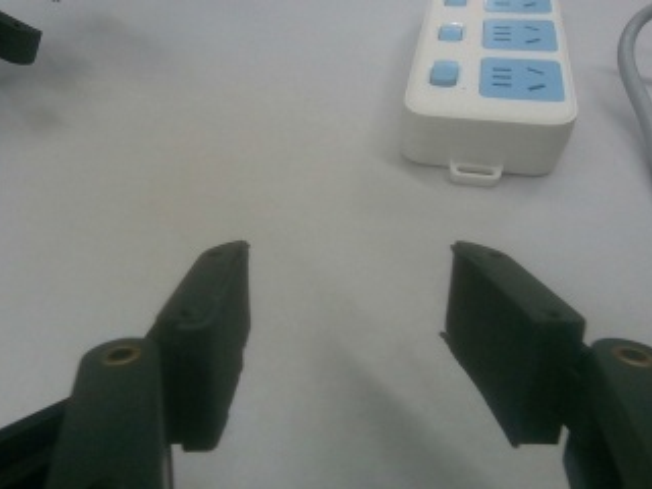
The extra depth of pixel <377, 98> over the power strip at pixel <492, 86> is 5.0cm.
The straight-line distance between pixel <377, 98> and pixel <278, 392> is 17.0cm.
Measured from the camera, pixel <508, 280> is 8.2cm away.
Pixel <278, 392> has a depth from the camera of 14.0cm.
